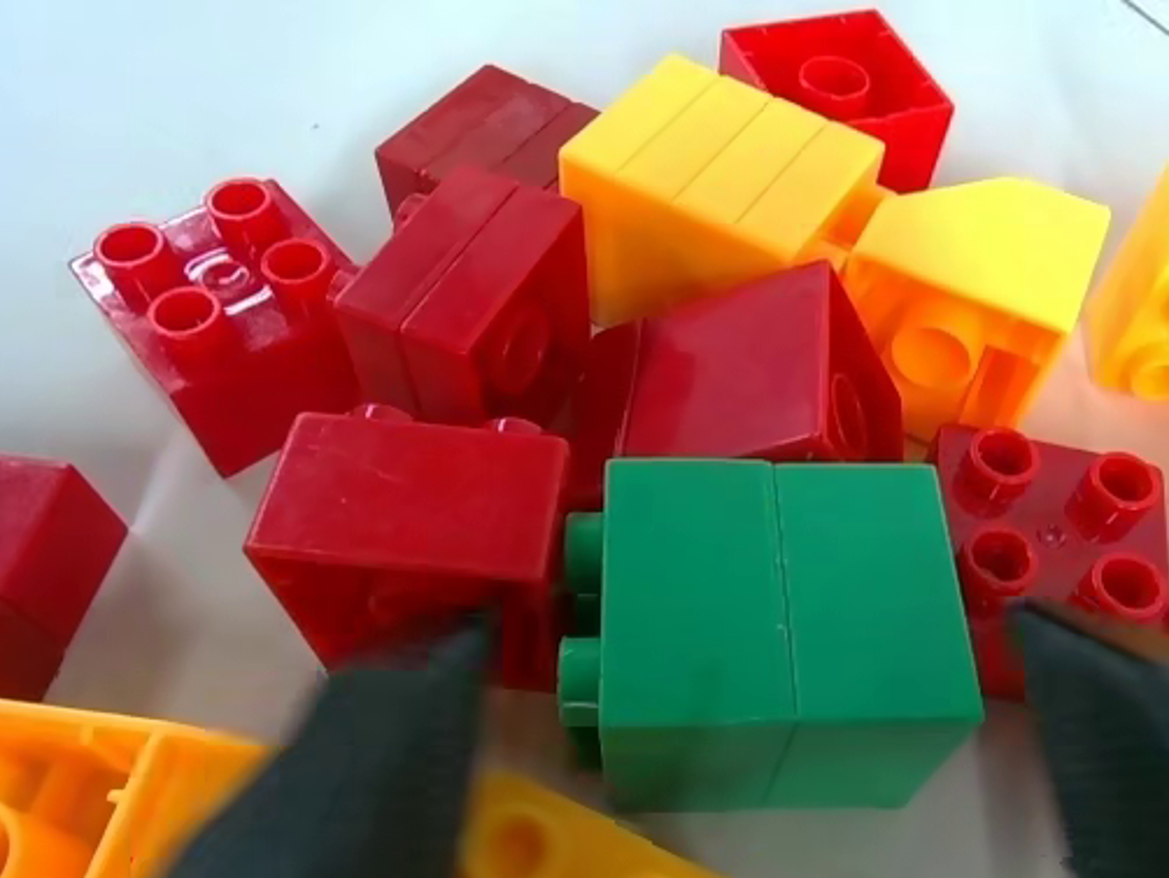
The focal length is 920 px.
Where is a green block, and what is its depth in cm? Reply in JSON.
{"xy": [883, 662], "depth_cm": 8.9}
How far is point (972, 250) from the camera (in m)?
0.12
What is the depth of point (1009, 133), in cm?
18.8
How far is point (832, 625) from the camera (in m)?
0.09
